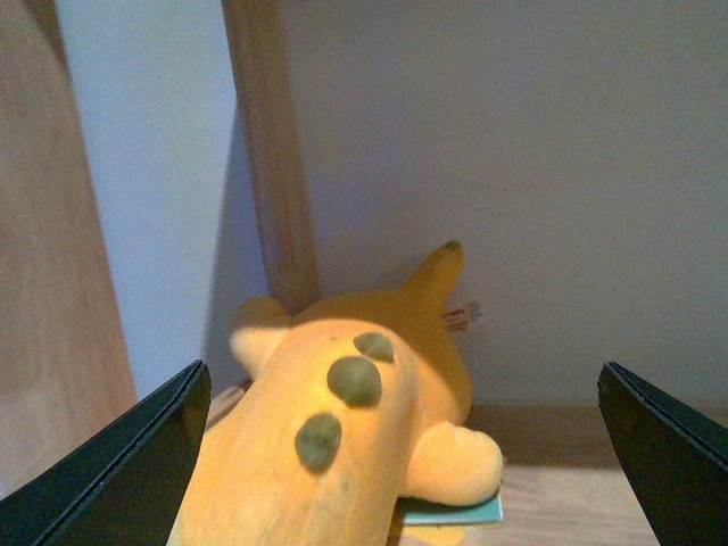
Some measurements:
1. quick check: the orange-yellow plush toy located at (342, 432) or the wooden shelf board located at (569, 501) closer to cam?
The orange-yellow plush toy, I think.
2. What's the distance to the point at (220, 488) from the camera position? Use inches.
Roughly 6.5 inches.
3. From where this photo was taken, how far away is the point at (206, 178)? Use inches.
Depth: 18.6 inches.
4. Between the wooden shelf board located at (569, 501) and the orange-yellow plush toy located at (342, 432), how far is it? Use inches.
Estimated: 6.6 inches.
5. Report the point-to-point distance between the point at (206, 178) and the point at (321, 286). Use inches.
Somewhere around 6.8 inches.
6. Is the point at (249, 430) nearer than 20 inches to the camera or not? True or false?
True.
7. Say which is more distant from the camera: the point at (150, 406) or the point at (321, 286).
The more distant is the point at (321, 286).
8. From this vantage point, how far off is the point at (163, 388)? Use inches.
It's 3.5 inches away.
